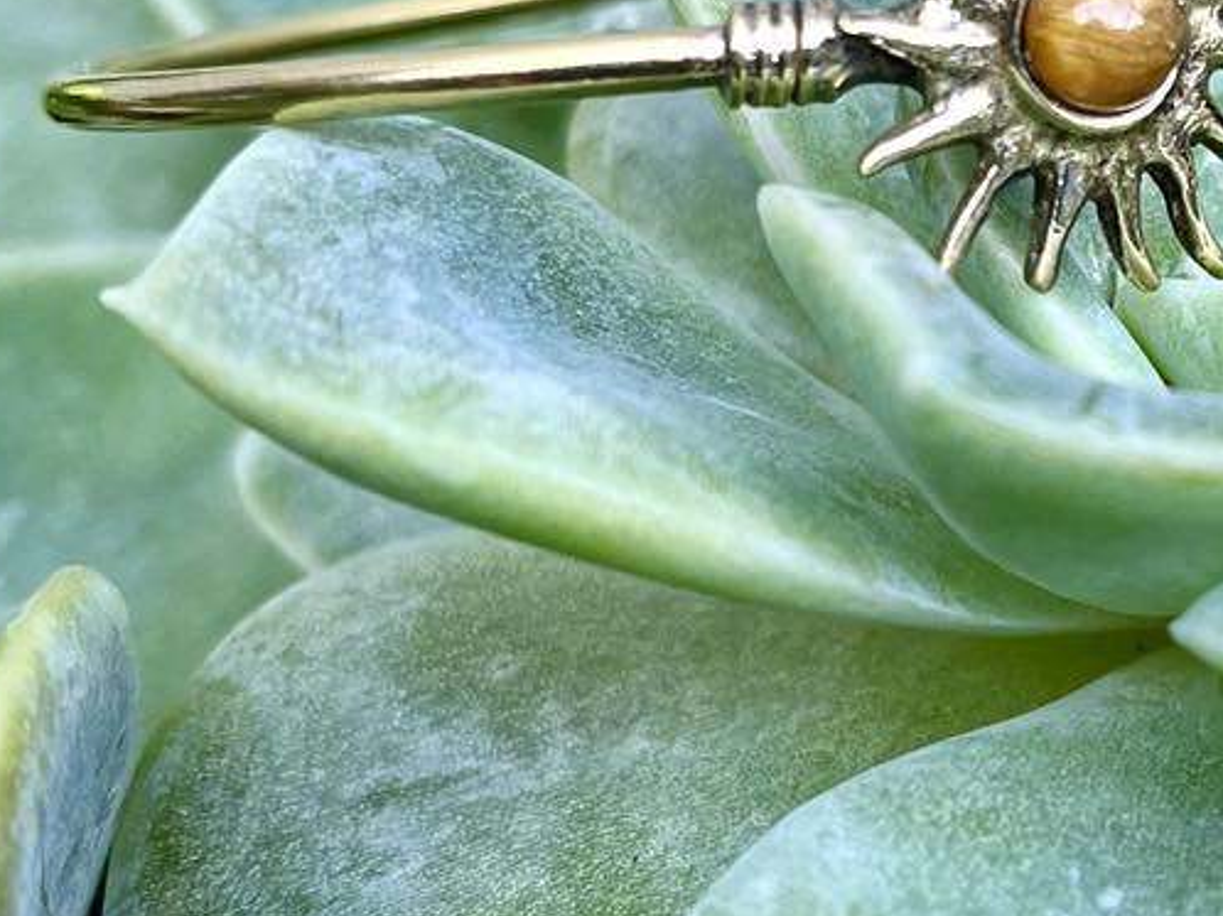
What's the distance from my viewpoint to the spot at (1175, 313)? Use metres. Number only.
0.174
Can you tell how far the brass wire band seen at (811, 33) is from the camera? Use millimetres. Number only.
168
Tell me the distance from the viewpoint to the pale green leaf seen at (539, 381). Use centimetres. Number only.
15.1
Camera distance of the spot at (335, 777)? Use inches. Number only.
6.4
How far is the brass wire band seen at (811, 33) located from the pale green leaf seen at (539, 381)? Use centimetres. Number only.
2.3
